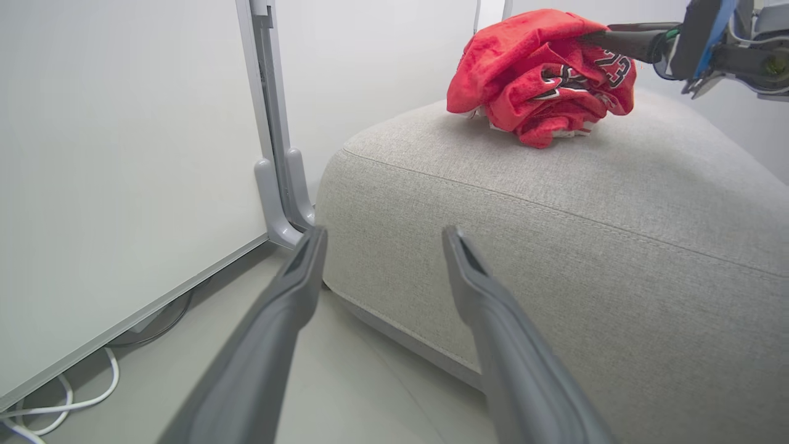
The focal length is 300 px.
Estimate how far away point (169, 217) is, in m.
0.474
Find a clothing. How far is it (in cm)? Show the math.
Position in the image: (543, 79)
Edges: (463, 50), (633, 108)
Size in pixels = sqrt((633 - 463)**2 + (108 - 50)**2) = 180 px
True size ~ 19.2 cm
Distance = focal length * true size / size in pixels = 300 * 19.2 / 180 = 32.0 cm
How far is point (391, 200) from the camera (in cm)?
34.4
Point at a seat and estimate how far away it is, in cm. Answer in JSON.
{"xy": [555, 216], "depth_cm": 26.6}
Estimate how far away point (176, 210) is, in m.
0.479
